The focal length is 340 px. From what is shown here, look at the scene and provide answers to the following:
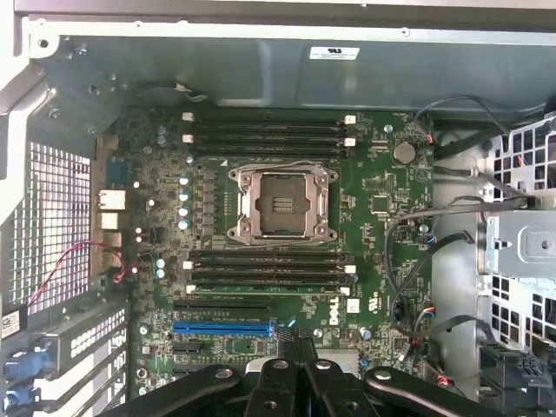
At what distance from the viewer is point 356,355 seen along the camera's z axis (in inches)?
12.52

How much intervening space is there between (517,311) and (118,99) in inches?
15.26

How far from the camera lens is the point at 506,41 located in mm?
181

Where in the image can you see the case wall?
[216,69]

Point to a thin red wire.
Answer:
[60,261]

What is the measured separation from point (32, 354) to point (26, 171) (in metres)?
0.11

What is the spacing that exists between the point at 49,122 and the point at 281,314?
0.791ft

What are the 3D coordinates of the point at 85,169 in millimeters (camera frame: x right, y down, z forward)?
(-158, -35, 280)

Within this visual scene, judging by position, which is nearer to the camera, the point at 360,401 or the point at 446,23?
the point at 360,401

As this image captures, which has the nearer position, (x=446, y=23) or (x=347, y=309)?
(x=446, y=23)

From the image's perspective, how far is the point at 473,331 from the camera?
13.37 inches

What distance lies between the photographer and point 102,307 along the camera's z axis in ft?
0.92

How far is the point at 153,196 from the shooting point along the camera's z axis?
0.33m

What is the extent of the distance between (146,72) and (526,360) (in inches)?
14.12

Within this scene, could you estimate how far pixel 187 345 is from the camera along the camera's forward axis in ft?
1.04

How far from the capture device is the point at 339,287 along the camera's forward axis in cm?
31.8

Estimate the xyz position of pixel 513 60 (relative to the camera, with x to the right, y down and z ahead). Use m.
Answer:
(0.149, -0.096, 0.213)

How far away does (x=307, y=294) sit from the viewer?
0.32m

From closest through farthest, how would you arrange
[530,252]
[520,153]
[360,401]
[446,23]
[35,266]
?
[360,401]
[446,23]
[35,266]
[530,252]
[520,153]
